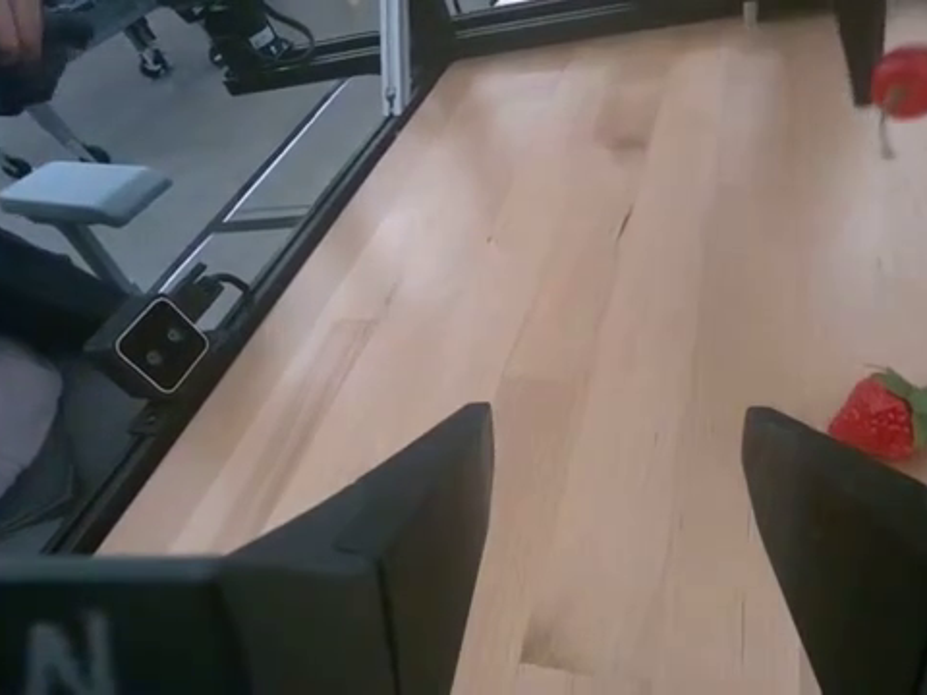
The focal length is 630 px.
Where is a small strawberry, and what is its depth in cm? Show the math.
Position in the image: (891, 423)
Opposite edges: (883, 372), (906, 457)
Apparent size = √((906 − 883)² + (457 − 372)²) = 88 px
Real size ≈ 3.3 cm
Depth = focal length × real size / apparent size = 630 × 3.3 / 88 = 23.6 cm
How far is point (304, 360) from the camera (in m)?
0.379
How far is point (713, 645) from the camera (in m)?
0.216
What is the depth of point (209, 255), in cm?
231.1
